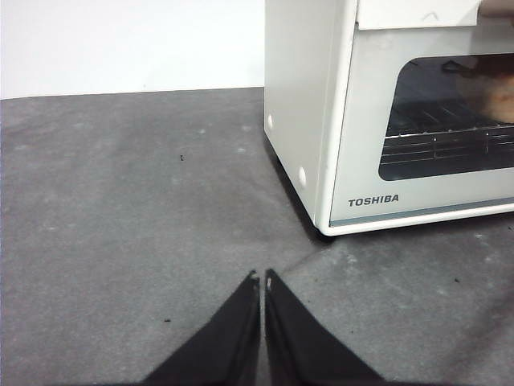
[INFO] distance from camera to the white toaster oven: 23.9 cm
